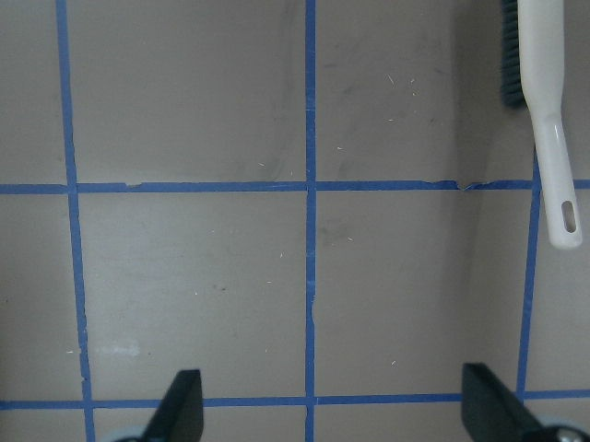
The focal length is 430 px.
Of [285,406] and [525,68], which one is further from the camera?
[285,406]

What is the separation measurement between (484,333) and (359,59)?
32.2cm

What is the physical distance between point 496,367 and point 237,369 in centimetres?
28.8

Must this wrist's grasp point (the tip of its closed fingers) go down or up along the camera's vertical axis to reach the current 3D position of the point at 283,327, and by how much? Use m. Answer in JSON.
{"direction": "down", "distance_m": 0.056}

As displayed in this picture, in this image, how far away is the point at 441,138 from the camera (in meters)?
0.437

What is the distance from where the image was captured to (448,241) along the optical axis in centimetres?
45.4

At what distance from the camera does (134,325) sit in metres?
0.459

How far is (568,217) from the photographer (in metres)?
0.371

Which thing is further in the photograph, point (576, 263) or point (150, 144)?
point (576, 263)

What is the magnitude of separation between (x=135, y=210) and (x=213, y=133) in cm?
11.4

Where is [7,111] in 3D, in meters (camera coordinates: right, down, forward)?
(-0.286, -0.110, 0.423)

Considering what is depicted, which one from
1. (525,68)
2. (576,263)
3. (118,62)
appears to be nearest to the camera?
(525,68)

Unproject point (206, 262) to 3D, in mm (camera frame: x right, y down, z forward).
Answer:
(-95, 42, 451)

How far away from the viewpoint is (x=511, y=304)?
18.32 inches

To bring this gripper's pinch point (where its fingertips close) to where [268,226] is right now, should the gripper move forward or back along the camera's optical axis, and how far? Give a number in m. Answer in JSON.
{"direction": "forward", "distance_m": 0.286}

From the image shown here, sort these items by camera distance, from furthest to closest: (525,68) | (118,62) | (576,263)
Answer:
(576,263)
(118,62)
(525,68)

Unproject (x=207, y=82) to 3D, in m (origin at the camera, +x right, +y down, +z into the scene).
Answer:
(-0.087, -0.139, 0.424)

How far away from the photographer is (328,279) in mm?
456

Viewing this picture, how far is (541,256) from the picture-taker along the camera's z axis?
45.8 centimetres

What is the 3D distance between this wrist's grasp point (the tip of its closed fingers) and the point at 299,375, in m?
0.330

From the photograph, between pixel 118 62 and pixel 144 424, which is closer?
pixel 118 62

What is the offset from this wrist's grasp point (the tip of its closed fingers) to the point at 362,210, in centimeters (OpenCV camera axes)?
(5.7, -7.1, 28.6)

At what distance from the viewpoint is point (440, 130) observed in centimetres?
43.6

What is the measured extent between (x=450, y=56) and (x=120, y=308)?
0.429 meters

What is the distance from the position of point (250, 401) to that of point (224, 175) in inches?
9.86

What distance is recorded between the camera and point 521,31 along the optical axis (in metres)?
0.384

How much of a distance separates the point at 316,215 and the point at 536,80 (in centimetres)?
23.6
